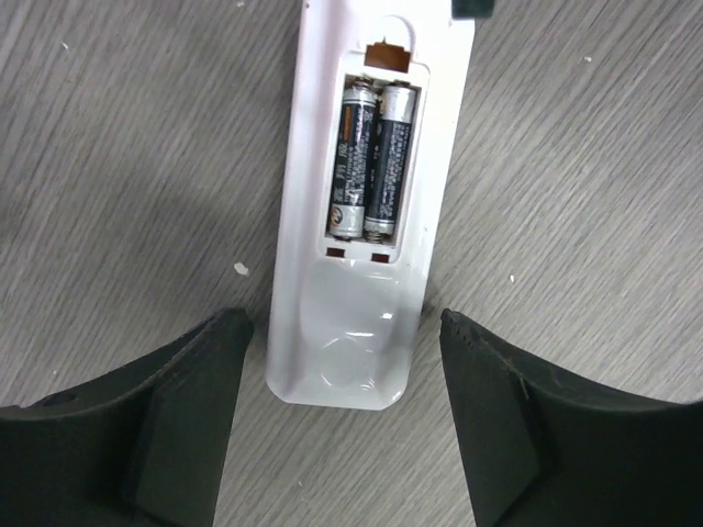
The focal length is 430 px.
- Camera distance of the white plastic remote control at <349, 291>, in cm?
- Approximately 13.3 centimetres
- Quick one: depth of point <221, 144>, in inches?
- Approximately 5.4 inches
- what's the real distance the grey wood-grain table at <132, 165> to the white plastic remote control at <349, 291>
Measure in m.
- Approximately 0.080 metres
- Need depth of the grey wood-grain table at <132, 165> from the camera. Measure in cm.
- Approximately 13.6 centimetres
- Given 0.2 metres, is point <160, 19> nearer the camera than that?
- Yes
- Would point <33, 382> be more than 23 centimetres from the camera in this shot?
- No
